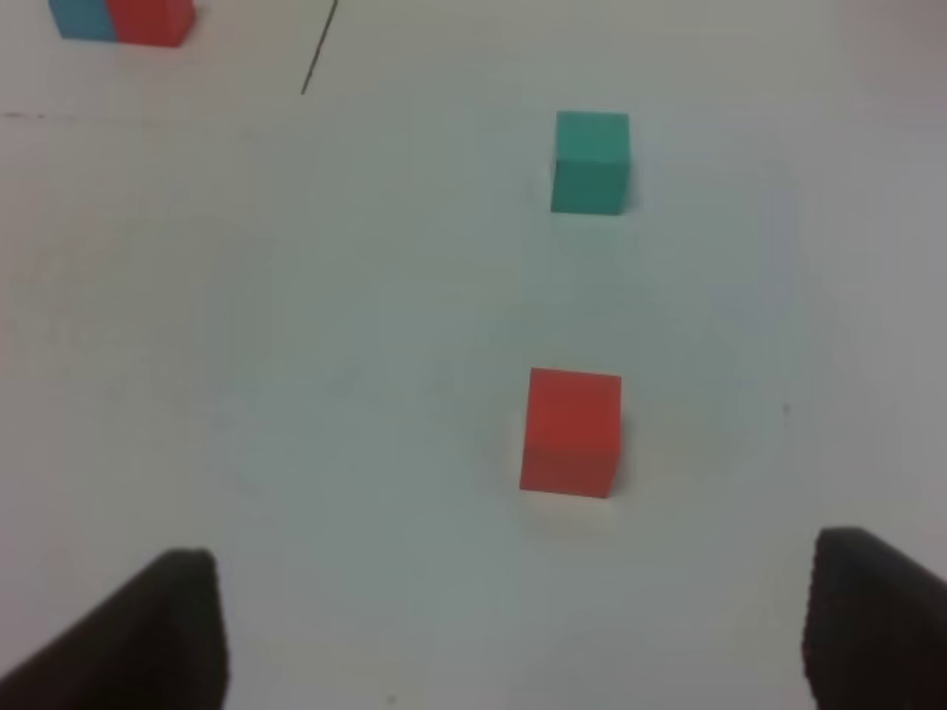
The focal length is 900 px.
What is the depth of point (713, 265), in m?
0.500
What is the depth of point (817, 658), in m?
0.117
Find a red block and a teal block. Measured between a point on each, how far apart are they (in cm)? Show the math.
Red block: pixel (573, 414), depth ≈ 38.2 cm
Teal block: pixel (594, 141), depth ≈ 50.1 cm
Difference in the image plane ≈ 14.6 cm
Depth difference = 50.1 − 38.2 = 11.9 cm
Total distance = √(difference in the image plane² + depth difference²) = √(14.6² + 11.9²) = 18.8 cm
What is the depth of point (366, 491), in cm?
40.4
